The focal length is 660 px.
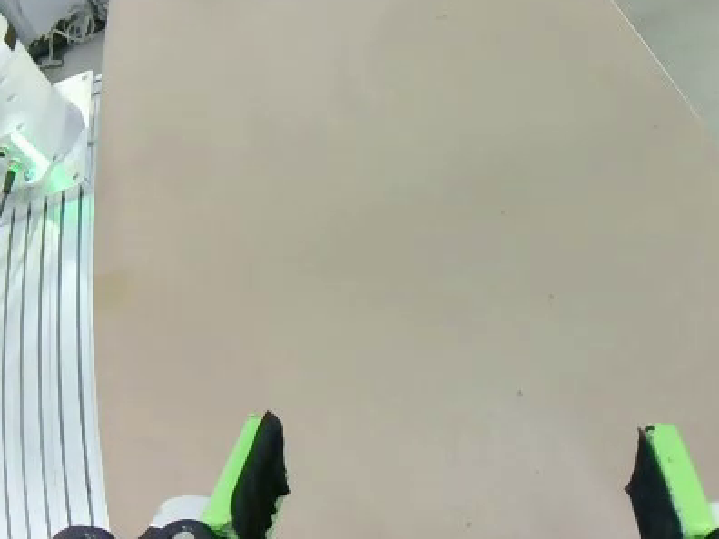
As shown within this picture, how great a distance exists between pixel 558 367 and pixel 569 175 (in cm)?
18.0

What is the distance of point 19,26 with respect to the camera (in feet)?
7.595

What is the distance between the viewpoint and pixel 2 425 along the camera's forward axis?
70.3 cm

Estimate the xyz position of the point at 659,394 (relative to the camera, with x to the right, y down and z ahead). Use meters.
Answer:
(0.222, 0.096, 0.442)

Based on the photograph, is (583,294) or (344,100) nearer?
(583,294)

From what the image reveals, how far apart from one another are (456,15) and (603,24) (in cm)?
16.3

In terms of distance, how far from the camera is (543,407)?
0.458m

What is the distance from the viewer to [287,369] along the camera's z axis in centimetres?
51.7

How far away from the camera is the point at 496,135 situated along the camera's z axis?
0.585m

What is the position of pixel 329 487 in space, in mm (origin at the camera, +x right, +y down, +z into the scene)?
(-24, 162, 465)

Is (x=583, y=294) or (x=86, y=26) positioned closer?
(x=583, y=294)

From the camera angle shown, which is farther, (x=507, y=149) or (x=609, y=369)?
(x=507, y=149)

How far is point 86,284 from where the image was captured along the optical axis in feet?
2.544

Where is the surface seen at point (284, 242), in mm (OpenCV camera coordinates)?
(-67, -24, 574)

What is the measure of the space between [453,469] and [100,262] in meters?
0.389

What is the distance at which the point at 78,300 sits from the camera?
76.7 cm

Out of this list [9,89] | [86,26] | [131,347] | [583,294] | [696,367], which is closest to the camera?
[696,367]

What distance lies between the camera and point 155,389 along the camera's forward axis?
533 mm

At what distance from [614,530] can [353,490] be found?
0.624 ft

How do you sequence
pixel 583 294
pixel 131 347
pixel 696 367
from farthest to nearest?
pixel 131 347
pixel 583 294
pixel 696 367

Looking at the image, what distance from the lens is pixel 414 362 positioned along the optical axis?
497mm

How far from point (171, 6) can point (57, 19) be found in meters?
2.001

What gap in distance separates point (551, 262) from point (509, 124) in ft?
0.501
